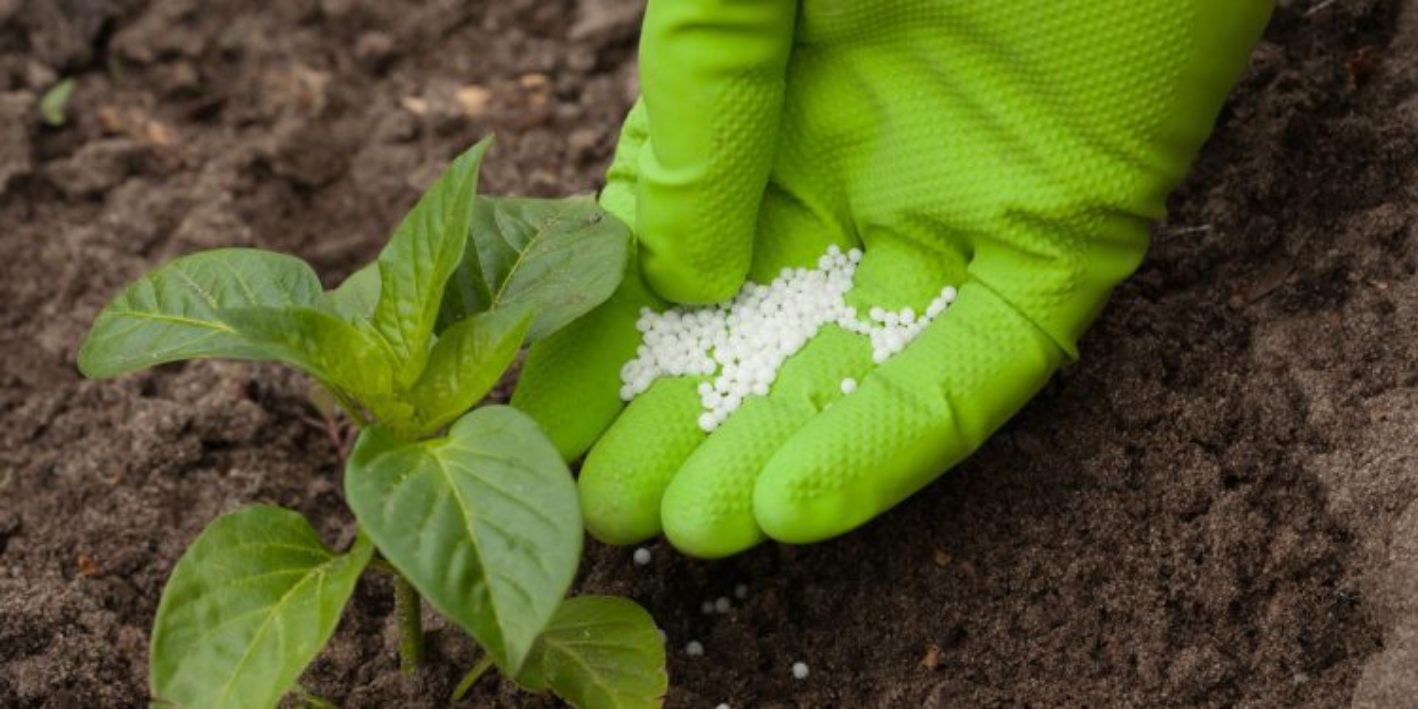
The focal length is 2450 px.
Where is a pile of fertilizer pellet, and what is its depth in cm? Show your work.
Location: (764, 333)
Endpoints: (621, 371), (953, 288)
Size in the image = sqrt((953 - 621)^2 + (371 - 288)^2) = 342 px
Actual size ≈ 8.2 cm
Distance = focal length * actual size / size in the image = 2450 * 8.2 / 342 = 58.7 cm
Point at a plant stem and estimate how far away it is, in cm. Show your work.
Location: (409, 624)
Endpoints: (399, 573), (413, 672)
Size in the image = sqrt((413 - 399)^2 + (672 - 573)^2) = 100 px
Actual size ≈ 2.3 cm
Distance = focal length * actual size / size in the image = 2450 * 2.3 / 100 = 56.4 cm
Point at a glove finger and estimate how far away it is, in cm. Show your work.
Location: (774, 415)
Endpoints: (702, 554), (834, 222)
Size in the image = sqrt((834 - 702)^2 + (554 - 222)^2) = 357 px
Actual size ≈ 8.2 cm
Distance = focal length * actual size / size in the image = 2450 * 8.2 / 357 = 56.3 cm
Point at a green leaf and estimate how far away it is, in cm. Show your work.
Location: (475, 522)
Endpoints: (382, 426), (553, 613)
Size in the image = sqrt((553 - 382)^2 + (613 - 426)^2) = 253 px
Actual size ≈ 5.1 cm
Distance = focal length * actual size / size in the image = 2450 * 5.1 / 253 = 49.4 cm
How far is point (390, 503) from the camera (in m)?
0.49
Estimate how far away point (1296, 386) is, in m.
0.59
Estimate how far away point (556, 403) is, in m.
0.58
